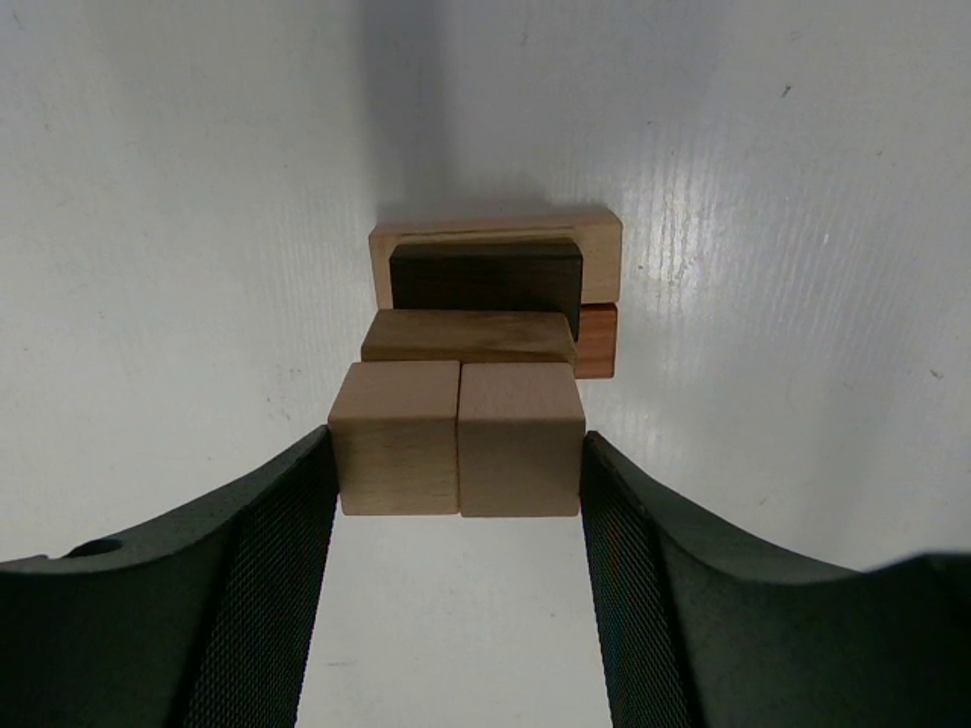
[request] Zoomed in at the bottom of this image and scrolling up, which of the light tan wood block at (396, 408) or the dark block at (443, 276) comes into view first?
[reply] The light tan wood block
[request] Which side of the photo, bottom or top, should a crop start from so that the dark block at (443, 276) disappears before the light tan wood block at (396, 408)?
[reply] Top
